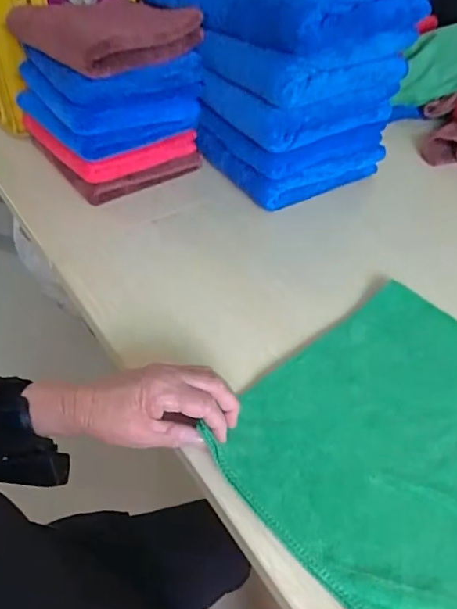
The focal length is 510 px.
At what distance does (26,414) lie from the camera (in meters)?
0.397

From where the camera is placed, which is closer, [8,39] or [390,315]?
[390,315]

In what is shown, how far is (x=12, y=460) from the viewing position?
0.394m

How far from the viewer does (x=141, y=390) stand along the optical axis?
15.18 inches

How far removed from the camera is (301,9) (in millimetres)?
541

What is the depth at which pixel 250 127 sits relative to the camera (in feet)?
2.083

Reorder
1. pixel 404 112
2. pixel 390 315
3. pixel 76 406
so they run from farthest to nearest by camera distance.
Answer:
pixel 404 112 → pixel 390 315 → pixel 76 406

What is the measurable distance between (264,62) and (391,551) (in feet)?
1.650

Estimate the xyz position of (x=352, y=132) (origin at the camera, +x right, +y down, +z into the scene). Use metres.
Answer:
(0.151, -0.205, 0.674)

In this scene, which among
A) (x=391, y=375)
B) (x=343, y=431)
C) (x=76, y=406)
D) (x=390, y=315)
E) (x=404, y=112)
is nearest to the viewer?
(x=76, y=406)

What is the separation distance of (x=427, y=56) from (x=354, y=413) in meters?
0.755

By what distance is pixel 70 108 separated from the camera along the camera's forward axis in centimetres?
61.2

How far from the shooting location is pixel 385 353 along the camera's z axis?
50.1 centimetres

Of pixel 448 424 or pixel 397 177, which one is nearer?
pixel 448 424

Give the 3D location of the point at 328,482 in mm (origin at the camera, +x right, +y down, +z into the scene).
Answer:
(83, 149, 403)

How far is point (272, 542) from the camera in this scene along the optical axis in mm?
364

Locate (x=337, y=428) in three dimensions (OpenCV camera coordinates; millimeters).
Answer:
(96, 111, 439)

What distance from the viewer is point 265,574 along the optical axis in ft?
1.171

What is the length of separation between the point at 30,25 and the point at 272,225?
372mm

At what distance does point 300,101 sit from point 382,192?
20.1 centimetres

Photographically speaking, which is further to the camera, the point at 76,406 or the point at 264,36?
the point at 264,36

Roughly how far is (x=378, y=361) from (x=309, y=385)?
7.6 cm

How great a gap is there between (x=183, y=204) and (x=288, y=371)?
307 millimetres
